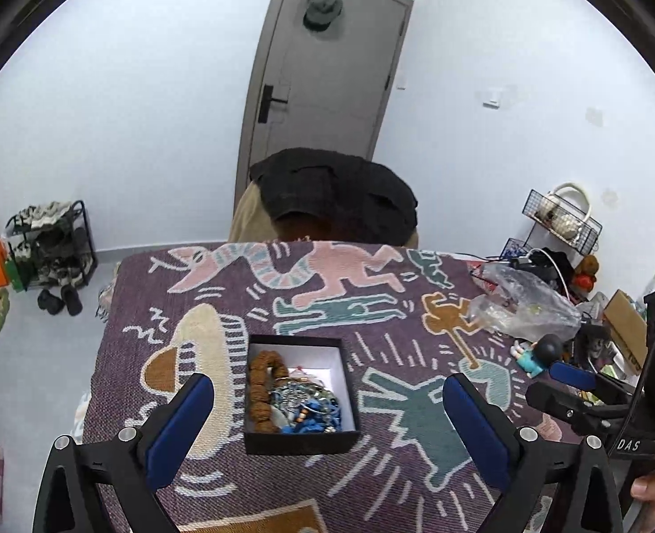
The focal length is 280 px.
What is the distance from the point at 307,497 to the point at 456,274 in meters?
0.58

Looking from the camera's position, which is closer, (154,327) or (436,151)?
(154,327)

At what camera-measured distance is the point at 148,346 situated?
0.28 m

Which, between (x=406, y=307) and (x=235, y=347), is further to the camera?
(x=406, y=307)

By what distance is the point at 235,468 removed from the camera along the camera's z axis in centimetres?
19.7

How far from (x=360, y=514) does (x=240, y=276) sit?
38.7 centimetres

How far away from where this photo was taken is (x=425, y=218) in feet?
4.51

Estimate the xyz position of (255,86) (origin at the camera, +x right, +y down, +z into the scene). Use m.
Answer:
(-0.396, -1.027, 1.270)

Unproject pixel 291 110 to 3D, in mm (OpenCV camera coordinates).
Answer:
(-208, -931, 1439)

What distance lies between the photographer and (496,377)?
364 millimetres

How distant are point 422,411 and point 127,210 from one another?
1.82 m

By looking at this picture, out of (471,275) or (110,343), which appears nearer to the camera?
(110,343)

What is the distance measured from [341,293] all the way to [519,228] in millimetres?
852

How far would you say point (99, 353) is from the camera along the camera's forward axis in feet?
0.79

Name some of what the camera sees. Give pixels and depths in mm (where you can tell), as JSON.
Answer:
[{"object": "patterned cloth", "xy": [391, 475], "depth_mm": 218}, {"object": "brown bead bracelet", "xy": [263, 377]}, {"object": "small black box", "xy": [299, 444], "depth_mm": 206}]

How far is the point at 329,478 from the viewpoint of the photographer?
20.8 centimetres

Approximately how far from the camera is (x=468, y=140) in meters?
1.06

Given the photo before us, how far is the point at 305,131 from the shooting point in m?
1.55
